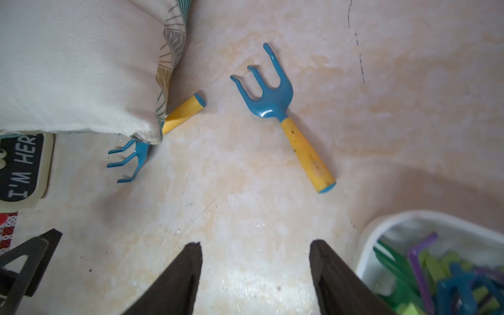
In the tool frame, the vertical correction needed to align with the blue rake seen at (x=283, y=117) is 2.1 cm up.
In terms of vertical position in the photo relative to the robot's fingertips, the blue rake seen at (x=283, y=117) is further up.
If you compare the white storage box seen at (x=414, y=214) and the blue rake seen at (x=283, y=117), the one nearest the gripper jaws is the white storage box.
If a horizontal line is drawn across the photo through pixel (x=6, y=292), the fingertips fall above it.
